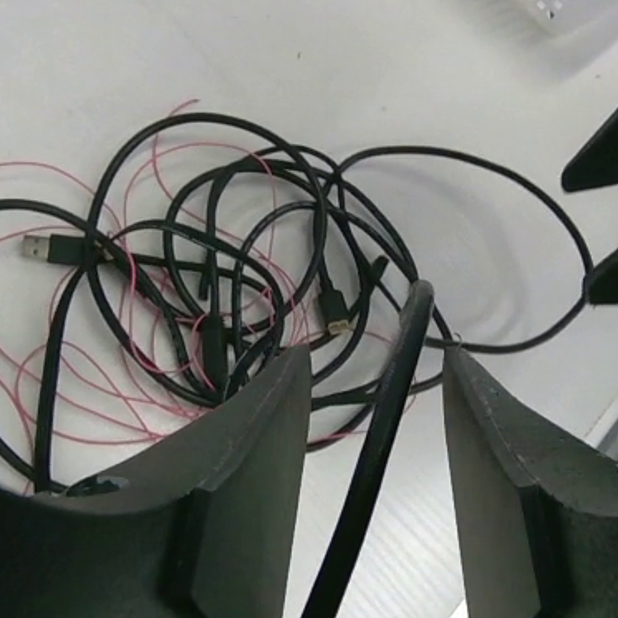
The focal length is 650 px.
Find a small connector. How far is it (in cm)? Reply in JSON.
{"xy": [332, 299], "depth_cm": 38.5}
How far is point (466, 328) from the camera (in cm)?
42.2
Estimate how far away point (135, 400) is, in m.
0.33
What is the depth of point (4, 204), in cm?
33.7
